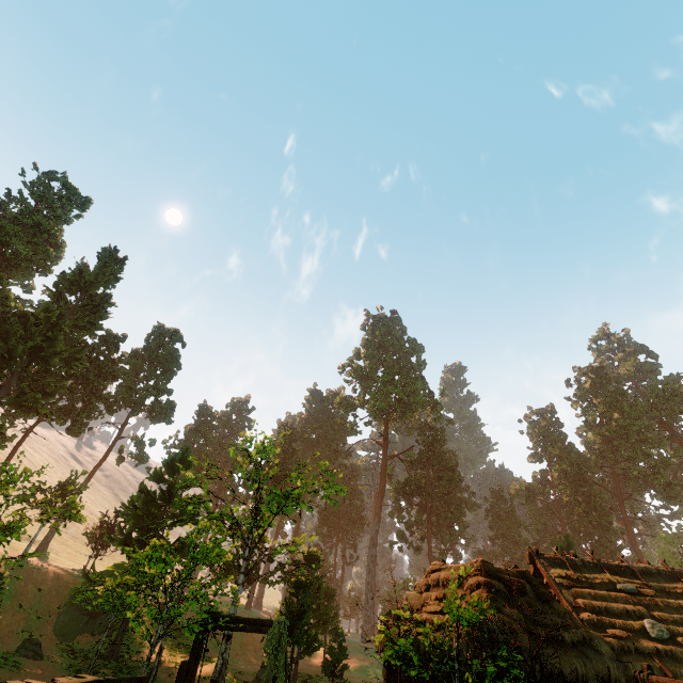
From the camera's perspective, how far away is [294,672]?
2602cm

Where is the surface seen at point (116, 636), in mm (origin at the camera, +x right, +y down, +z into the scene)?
(-15448, 20292, 23484)

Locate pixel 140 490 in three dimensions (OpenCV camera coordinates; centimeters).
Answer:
(-1579, 1168, 2680)

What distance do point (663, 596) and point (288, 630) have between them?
1894 cm

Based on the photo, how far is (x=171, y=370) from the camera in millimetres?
49906

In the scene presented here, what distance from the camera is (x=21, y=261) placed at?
34.9m

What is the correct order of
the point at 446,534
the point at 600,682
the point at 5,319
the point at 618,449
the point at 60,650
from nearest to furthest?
1. the point at 600,682
2. the point at 60,650
3. the point at 5,319
4. the point at 446,534
5. the point at 618,449

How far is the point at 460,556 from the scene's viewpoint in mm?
49031

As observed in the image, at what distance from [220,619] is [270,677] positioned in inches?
679

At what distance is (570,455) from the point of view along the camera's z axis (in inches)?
2130

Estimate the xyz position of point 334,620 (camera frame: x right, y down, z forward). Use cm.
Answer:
(-57, 2311, 2828)

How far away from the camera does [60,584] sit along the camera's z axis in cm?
2673

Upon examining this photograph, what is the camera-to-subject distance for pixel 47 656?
21.5 metres

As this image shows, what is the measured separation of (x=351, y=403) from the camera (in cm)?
5784

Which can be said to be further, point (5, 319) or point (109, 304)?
point (109, 304)

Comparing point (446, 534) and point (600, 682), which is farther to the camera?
point (446, 534)

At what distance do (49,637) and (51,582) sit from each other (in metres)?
4.14

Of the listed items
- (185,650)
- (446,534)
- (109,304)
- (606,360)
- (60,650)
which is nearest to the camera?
(60,650)

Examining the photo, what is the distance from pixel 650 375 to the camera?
6362cm

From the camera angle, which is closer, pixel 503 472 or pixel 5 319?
pixel 5 319

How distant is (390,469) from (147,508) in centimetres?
3891

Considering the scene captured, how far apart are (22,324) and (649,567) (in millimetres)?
52748

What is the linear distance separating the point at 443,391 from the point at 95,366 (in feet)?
158
